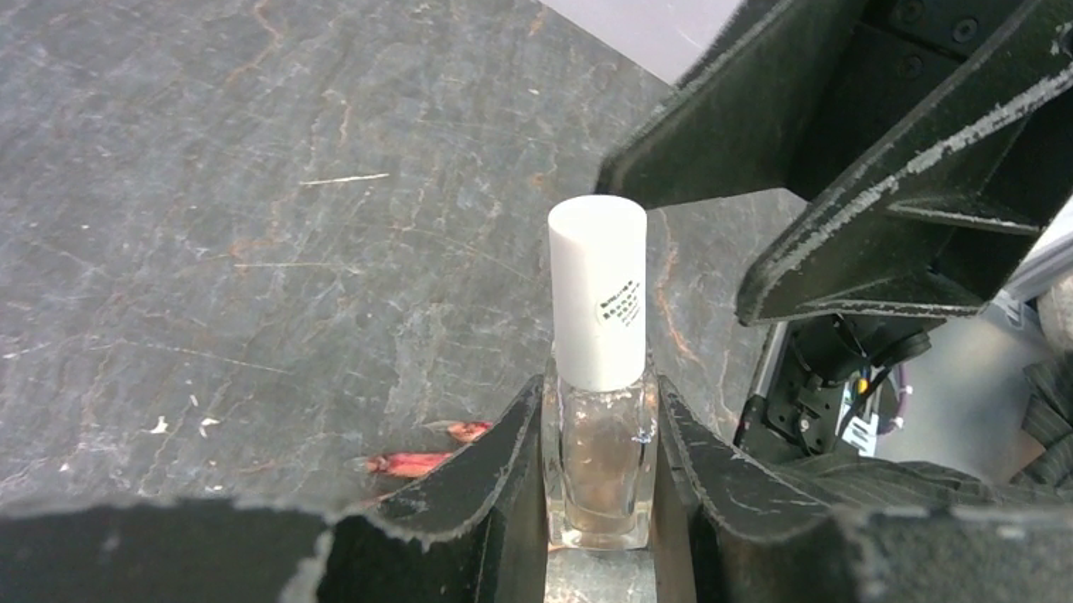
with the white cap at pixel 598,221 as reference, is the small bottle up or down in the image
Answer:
down
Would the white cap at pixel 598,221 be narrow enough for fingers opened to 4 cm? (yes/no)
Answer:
yes
